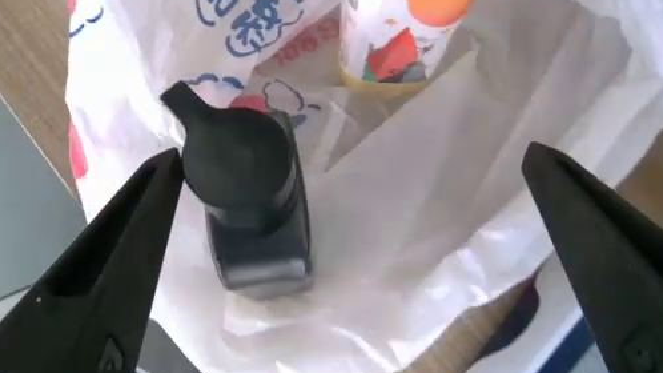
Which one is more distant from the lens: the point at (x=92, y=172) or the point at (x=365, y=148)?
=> point at (x=365, y=148)
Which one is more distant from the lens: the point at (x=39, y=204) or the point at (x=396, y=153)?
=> point at (x=39, y=204)
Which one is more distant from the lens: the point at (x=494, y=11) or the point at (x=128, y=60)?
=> point at (x=494, y=11)
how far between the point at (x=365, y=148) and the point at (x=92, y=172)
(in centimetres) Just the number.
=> 15.2
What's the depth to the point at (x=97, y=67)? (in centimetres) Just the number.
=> 14.6
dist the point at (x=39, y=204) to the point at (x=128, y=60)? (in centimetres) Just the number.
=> 108.4
